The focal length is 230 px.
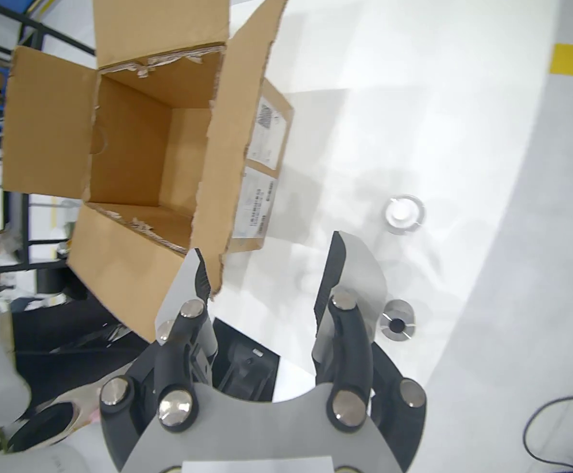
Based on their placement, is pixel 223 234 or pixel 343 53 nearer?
pixel 223 234

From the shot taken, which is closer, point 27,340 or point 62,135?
point 62,135

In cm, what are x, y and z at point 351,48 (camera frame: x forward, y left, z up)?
(32.2, -9.2, 26.6)

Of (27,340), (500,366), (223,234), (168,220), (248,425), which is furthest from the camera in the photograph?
(27,340)

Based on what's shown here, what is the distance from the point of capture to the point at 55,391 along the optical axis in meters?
0.637

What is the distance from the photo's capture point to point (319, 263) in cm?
36.5

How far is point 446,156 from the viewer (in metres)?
0.282

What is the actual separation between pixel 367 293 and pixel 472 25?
0.369m

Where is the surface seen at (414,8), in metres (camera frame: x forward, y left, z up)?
(0.281, -0.166, 0.293)

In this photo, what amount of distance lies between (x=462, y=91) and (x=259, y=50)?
257mm

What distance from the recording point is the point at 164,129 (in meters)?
0.488

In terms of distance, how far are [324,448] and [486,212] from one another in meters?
0.318

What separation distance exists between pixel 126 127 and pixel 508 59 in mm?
597

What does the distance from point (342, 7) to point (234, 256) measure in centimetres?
43.6

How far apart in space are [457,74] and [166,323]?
384mm

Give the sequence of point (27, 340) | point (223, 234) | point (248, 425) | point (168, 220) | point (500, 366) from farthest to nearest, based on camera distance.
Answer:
point (27, 340) > point (168, 220) > point (500, 366) > point (223, 234) > point (248, 425)

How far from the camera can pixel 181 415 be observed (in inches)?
2.08

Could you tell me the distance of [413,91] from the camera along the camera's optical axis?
29.3cm

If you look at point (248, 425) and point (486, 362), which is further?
point (486, 362)

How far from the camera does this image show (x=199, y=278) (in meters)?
0.103

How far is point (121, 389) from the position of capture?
6.4 centimetres

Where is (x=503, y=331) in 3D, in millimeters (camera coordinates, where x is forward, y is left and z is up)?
(269, -254, -112)

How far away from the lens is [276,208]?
39.6 centimetres
